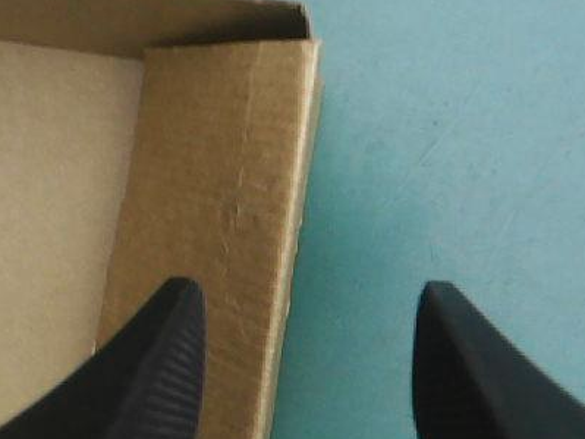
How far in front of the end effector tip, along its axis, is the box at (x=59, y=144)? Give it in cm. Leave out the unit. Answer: 17.7
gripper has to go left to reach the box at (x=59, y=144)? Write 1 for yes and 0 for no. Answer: 1
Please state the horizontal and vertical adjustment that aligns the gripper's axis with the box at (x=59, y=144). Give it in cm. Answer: 10.2 left, 3.4 down
